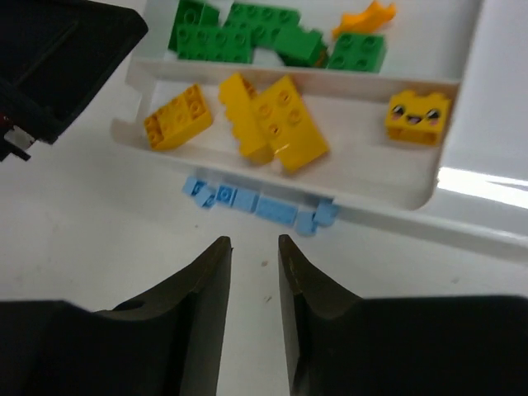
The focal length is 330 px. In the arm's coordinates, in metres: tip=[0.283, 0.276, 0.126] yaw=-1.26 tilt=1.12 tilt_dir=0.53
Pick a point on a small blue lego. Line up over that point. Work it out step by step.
Small blue lego: pixel (305, 227)
Spot straight below the gripper: (314, 250)
Gap right in the image ≈ -0.002 m
Gap up in the image ≈ 0.016 m
Image right, in the arm's axes = (cos(yaw), sin(yaw)) = (cos(-1.26), sin(-1.26)) = (0.306, -0.952)
Image up, in the arm's axes = (-sin(yaw), cos(yaw)) = (0.952, 0.306)
Move = gap right × image right + gap up × image up = -0.002 × (0.306, -0.952) + 0.016 × (0.952, 0.306) = (0.015, 0.007) m
Goal = tip + move = (0.283, 0.276) + (0.015, 0.007) = (0.298, 0.283) m
Distance to move = √(0.015² + 0.007²) = 0.017 m
Already lined up (within 0.02 m)? 0.017 < 0.02, so yes
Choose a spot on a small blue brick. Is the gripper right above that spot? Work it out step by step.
Small blue brick: pixel (274, 210)
Spot straight below the gripper: (314, 250)
Gap right in the image ≈ -0.028 m
Gap up in the image ≈ 0.031 m
Image right, in the arm's axes = (cos(yaw), sin(yaw)) = (cos(-1.26), sin(-1.26)) = (0.306, -0.952)
Image up, in the arm's axes = (-sin(yaw), cos(yaw)) = (0.952, 0.306)
Move = gap right × image right + gap up × image up = -0.028 × (0.306, -0.952) + 0.031 × (0.952, 0.306) = (0.021, 0.036) m
Goal = tip + move = (0.283, 0.276) + (0.021, 0.036) = (0.304, 0.312) m
Distance to move = √(0.021² + 0.036²) = 0.042 m
Lined up (within 0.02 m)? 0.042 ≥ 0.02, so no
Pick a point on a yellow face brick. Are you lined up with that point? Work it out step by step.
Yellow face brick: pixel (417, 119)
Spot straight below the gripper: (314, 250)
Gap right in the image ≈ 0.075 m
Gap up in the image ≈ 0.070 m
Image right, in the arm's axes = (cos(yaw), sin(yaw)) = (cos(-1.26), sin(-1.26)) = (0.306, -0.952)
Image up, in the arm's axes = (-sin(yaw), cos(yaw)) = (0.952, 0.306)
Move = gap right × image right + gap up × image up = 0.075 × (0.306, -0.952) + 0.070 × (0.952, 0.306) = (0.090, -0.050) m
Goal = tip + move = (0.283, 0.276) + (0.090, -0.050) = (0.373, 0.226) m
Distance to move = √(0.090² + (-0.050)²) = 0.103 m
Lined up (within 0.02 m)? 0.103 ≥ 0.02, so no
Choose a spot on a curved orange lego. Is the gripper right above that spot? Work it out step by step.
Curved orange lego: pixel (369, 21)
Spot straight below the gripper: (314, 250)
Gap right in the image ≈ 0.053 m
Gap up in the image ≈ 0.152 m
Image right, in the arm's axes = (cos(yaw), sin(yaw)) = (cos(-1.26), sin(-1.26)) = (0.306, -0.952)
Image up, in the arm's axes = (-sin(yaw), cos(yaw)) = (0.952, 0.306)
Move = gap right × image right + gap up × image up = 0.053 × (0.306, -0.952) + 0.152 × (0.952, 0.306) = (0.161, -0.004) m
Goal = tip + move = (0.283, 0.276) + (0.161, -0.004) = (0.444, 0.272) m
Distance to move = √(0.161² + (-0.004)²) = 0.161 m
Lined up (within 0.02 m)? 0.161 ≥ 0.02, so no
